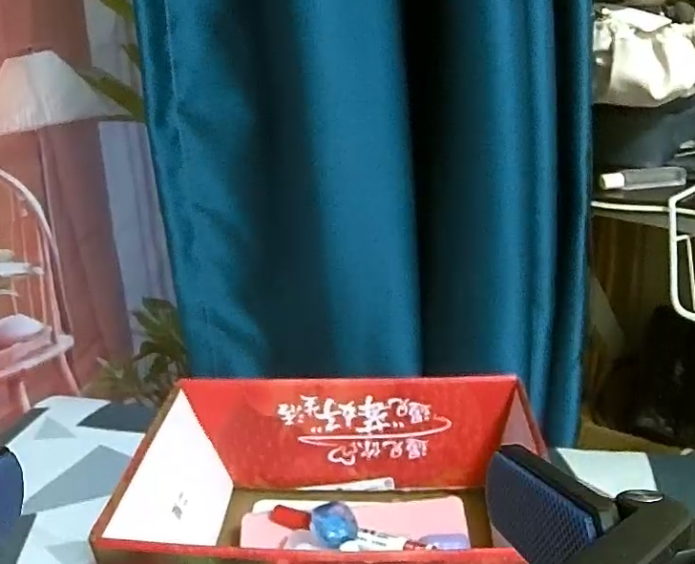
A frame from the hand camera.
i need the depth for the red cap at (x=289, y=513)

It's roughly 552 mm from the lens.

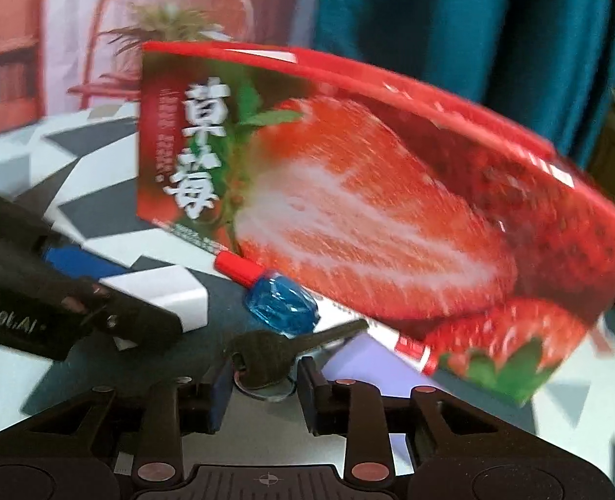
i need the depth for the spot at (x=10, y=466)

It's roughly 39 mm from the lens.

